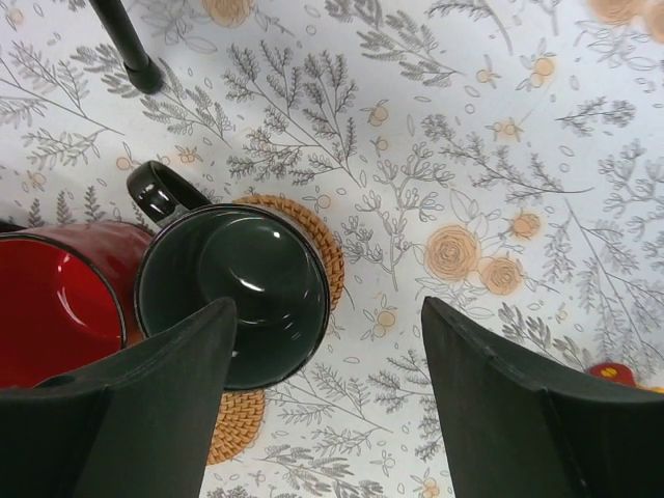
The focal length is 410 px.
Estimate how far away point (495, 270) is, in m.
0.290
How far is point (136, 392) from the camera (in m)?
0.075
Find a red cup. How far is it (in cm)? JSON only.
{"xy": [67, 275], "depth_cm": 25.8}
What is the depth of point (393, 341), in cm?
29.3
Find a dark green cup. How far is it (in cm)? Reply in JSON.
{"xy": [245, 253], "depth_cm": 26.8}
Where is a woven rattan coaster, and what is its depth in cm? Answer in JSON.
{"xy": [241, 410], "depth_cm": 28.9}
